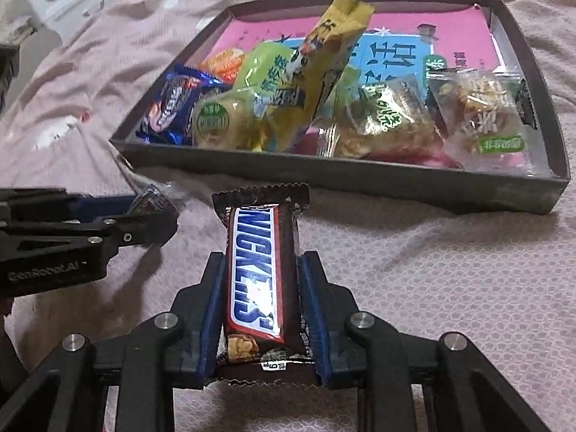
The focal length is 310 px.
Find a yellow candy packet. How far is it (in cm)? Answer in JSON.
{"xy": [315, 66], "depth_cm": 15.2}
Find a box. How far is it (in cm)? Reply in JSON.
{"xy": [456, 190], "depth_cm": 12.4}
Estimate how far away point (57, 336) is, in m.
0.163
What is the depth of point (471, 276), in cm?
11.3
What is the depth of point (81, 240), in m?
0.121
